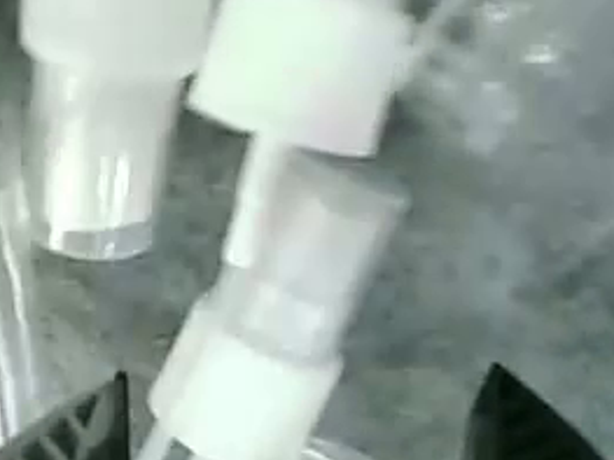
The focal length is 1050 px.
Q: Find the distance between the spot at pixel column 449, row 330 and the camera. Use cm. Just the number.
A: 15.6
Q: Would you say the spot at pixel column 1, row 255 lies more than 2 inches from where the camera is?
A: yes
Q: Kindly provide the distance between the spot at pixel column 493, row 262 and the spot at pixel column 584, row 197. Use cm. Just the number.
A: 1.5
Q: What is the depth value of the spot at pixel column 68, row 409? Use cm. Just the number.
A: 12.5
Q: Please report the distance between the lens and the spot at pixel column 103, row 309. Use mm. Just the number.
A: 154
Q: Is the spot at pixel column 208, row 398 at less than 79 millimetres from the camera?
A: no
